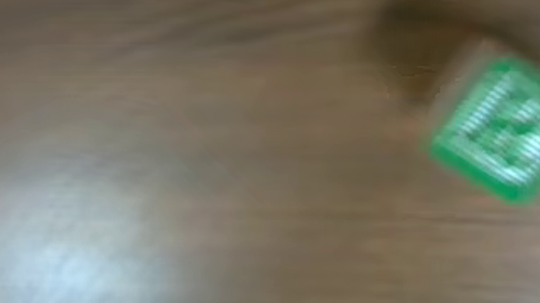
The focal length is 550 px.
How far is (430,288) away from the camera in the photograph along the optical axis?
7.65 inches

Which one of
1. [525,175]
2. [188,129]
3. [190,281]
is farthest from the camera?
[190,281]

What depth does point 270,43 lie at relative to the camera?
17.7 cm

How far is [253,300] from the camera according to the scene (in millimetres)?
216

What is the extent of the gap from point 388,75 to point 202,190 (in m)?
0.079

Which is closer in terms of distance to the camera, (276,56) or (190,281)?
(276,56)

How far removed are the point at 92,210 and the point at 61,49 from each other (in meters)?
0.064

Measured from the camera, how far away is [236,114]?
0.189m

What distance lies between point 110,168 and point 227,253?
0.181ft

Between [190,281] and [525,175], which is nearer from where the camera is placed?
[525,175]

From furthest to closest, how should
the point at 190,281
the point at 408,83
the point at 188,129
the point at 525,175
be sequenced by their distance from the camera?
the point at 190,281 > the point at 188,129 > the point at 408,83 > the point at 525,175

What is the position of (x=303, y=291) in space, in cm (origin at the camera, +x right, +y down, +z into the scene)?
(1.3, 5.4, 20.9)

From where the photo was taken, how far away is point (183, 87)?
0.190 m

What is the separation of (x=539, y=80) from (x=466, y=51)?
34 millimetres

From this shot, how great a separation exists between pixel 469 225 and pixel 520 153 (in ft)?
0.163

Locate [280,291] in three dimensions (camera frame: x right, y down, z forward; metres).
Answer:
(0.004, 0.055, 0.211)

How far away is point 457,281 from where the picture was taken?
0.626ft

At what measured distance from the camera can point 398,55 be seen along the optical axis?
0.168 m

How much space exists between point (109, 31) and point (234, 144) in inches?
2.26

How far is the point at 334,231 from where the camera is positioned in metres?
0.196

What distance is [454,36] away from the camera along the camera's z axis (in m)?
0.163

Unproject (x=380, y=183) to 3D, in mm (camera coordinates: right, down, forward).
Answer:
(37, 11, 185)

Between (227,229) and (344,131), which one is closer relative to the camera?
(344,131)
